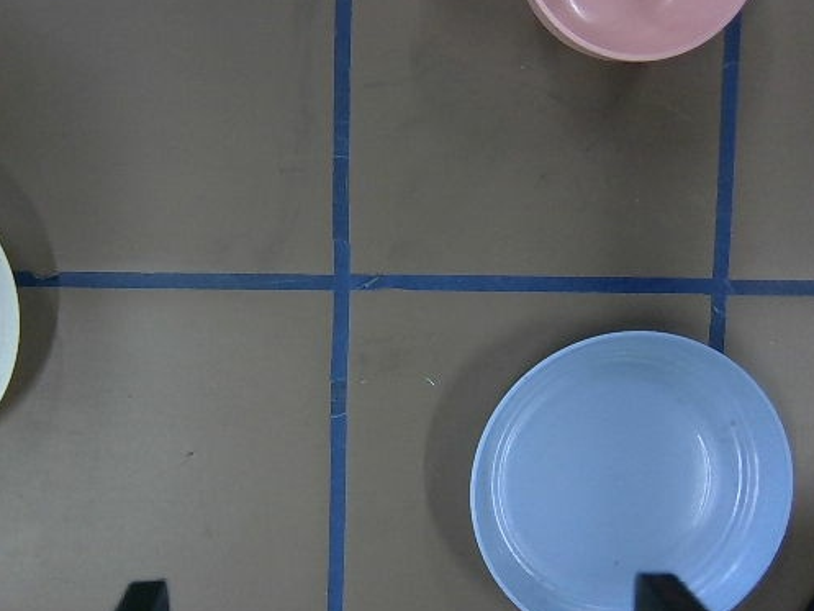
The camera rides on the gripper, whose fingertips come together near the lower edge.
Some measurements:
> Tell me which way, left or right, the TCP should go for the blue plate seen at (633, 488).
Right.
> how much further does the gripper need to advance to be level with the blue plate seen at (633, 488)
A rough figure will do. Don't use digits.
Thirteen inches.
